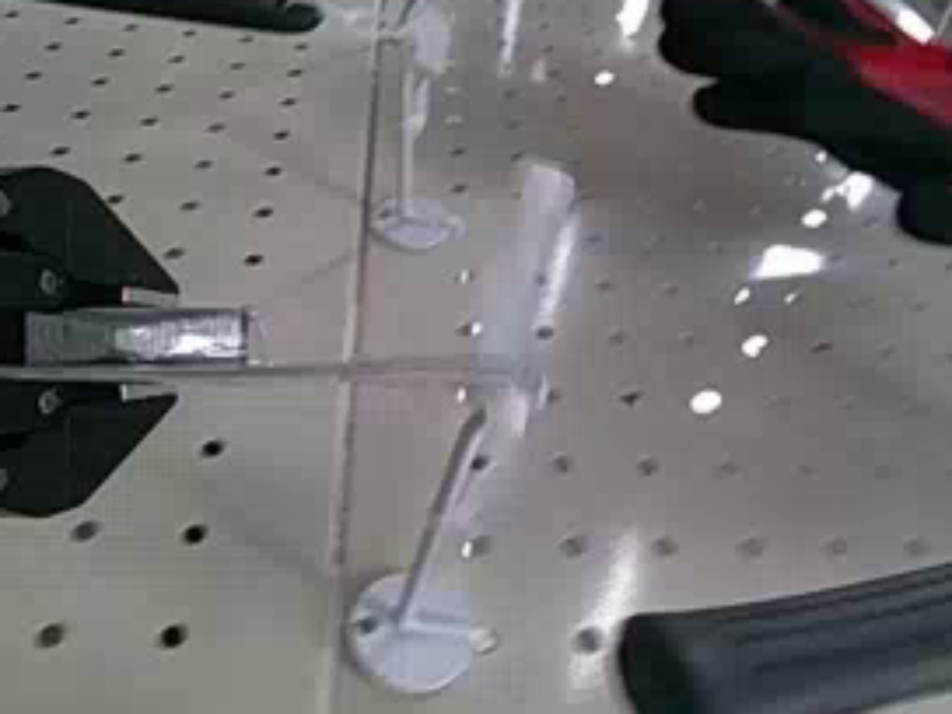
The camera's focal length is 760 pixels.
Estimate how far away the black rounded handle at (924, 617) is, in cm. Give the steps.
Real size ~ 2.1 cm
Edges: (916, 571), (937, 692)
Size in pixels = sqrt((937 - 916)**2 + (692 - 571)**2) = 123 px
Depth = focal length * real size / size in pixels = 760 * 2.1 / 123 = 13.0 cm
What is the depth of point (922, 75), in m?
0.295
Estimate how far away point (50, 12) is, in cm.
39.3
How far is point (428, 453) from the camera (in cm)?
24.4
